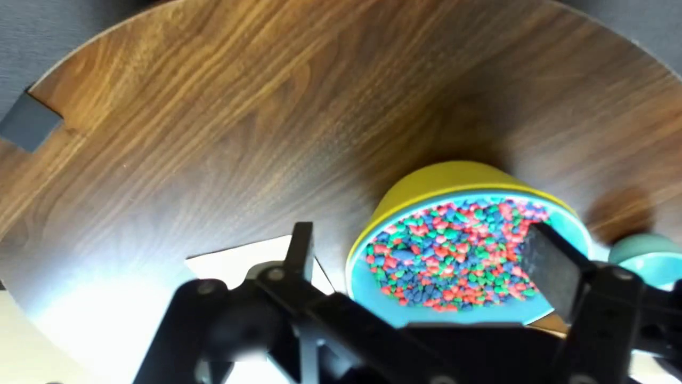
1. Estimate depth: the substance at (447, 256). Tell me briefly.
The substance at (447, 256) has a depth from the camera of 31.2 centimeters.
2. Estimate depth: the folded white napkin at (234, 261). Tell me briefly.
The folded white napkin at (234, 261) has a depth from the camera of 39.2 centimeters.
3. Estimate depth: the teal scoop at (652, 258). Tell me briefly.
The teal scoop at (652, 258) has a depth from the camera of 34.9 centimeters.
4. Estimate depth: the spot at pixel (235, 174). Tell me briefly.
The spot at pixel (235, 174) has a depth from the camera of 31.7 centimeters.
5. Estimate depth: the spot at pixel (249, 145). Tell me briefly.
The spot at pixel (249, 145) has a depth from the camera of 29.9 centimeters.
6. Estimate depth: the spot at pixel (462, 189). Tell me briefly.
The spot at pixel (462, 189) has a depth from the camera of 23.7 centimeters.
